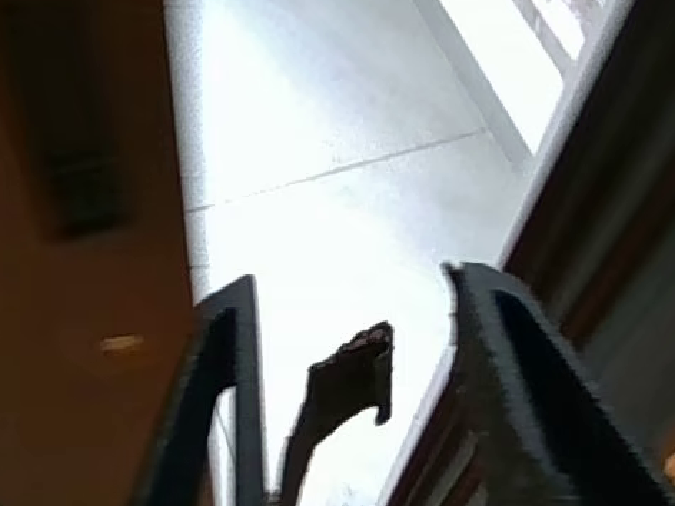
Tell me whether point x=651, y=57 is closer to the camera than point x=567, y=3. Yes
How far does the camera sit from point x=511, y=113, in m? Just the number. 1.57
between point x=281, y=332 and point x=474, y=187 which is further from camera point x=474, y=187
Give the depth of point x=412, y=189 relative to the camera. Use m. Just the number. 1.58
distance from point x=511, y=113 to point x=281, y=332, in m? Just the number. 0.55
